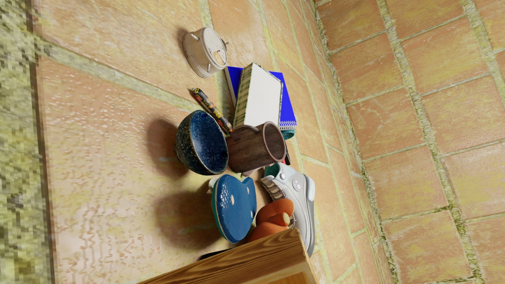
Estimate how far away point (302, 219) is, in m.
0.840
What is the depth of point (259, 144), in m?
0.722
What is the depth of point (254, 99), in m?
0.864
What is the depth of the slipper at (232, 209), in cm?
67.4
